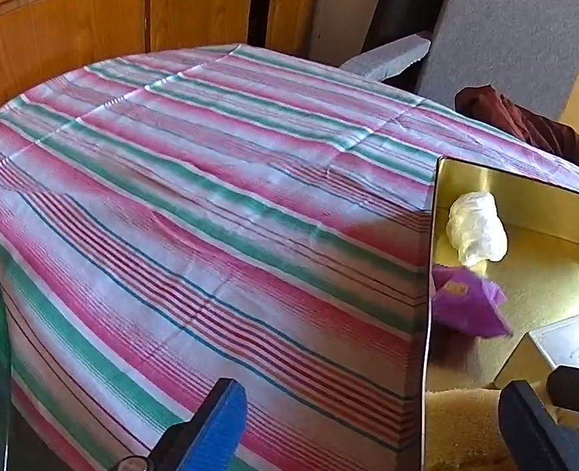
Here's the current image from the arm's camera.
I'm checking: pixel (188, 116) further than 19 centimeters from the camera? yep
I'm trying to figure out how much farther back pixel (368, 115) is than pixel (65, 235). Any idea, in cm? 18.5 centimeters
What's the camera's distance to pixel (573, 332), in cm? 17.2 centimeters
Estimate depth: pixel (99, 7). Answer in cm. 65.2 centimeters
